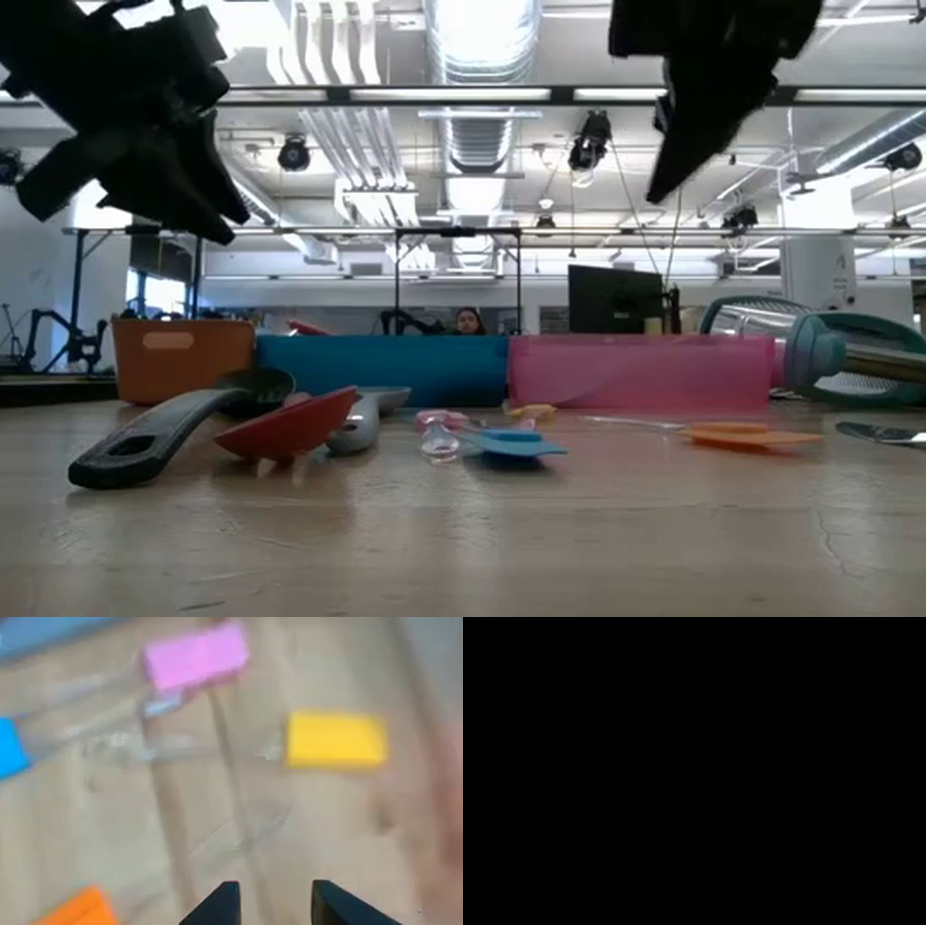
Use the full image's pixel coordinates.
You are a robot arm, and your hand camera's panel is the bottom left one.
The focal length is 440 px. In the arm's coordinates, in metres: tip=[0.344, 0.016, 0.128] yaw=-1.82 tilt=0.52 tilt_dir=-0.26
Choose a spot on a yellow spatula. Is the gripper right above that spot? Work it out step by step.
Yellow spatula: pixel (336, 739)
Spot straight below the gripper: (260, 901)
Error right in the image ~ 0.045 m
Error up in the image ~ 0.093 m
Image right, in the arm's axes = (cos(yaw), sin(yaw)) = (cos(-1.82), sin(-1.82)) = (-0.247, -0.969)
Image up, in the arm's axes = (-sin(yaw), cos(yaw)) = (0.969, -0.247)
Move = error right * image right + error up * image up = 0.045 * (-0.247, -0.969) + 0.093 * (0.969, -0.247) = (0.079, -0.067) m
Target = tip + move = (0.344, 0.016) + (0.079, -0.067) = (0.423, -0.051) m
Length of the move = sqrt(0.079**2 + (-0.067)**2) = 0.104 m
Lined up (within 0.02 m)? 0.104 >= 0.02, so no
